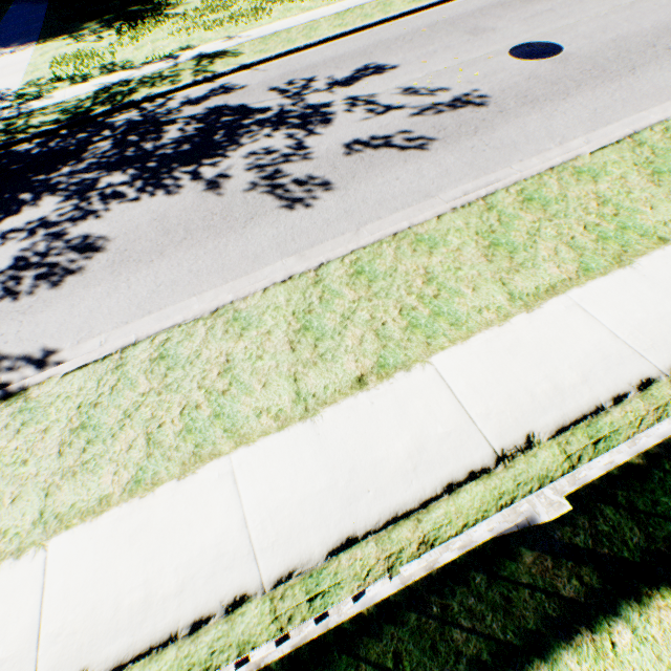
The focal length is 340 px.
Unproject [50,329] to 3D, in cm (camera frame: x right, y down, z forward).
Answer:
(-408, -8, 481)

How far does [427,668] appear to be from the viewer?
7.63 ft

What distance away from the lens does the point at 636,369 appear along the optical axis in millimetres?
3184

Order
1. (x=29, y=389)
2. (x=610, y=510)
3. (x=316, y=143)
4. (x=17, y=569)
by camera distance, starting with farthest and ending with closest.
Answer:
1. (x=316, y=143)
2. (x=29, y=389)
3. (x=17, y=569)
4. (x=610, y=510)

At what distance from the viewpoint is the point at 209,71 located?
32.5ft

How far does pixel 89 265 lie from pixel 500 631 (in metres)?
6.91

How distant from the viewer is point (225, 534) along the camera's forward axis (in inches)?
114

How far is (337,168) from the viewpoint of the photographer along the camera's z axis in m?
6.12

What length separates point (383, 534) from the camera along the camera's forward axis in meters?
2.72

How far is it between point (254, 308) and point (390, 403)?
213 cm

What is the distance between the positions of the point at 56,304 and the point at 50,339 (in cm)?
71

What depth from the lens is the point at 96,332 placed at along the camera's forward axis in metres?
4.64

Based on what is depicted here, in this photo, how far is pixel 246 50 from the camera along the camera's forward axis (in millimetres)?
10539

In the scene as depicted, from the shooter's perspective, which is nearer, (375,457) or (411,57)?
(375,457)

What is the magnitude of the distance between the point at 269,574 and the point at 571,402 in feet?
9.94

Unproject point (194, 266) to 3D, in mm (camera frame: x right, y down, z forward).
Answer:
(-2159, -1051, 5137)

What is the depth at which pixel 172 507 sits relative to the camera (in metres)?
3.08

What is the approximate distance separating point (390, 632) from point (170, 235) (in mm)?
5971

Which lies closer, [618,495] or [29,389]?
[618,495]

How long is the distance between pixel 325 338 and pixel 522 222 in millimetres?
3101

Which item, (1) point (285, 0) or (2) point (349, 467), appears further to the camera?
(1) point (285, 0)

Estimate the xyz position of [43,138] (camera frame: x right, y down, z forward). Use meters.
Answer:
(-7.92, -5.33, 9.10)

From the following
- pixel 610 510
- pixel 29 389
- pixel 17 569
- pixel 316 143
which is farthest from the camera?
pixel 316 143
